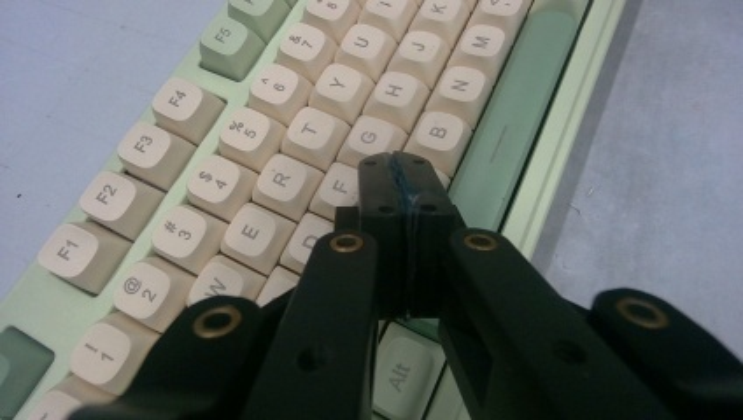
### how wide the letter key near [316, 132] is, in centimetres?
1.6cm

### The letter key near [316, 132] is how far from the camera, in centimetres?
12.2cm

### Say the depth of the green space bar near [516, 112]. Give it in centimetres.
11.7cm

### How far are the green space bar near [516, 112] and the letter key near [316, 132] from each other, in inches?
2.5in

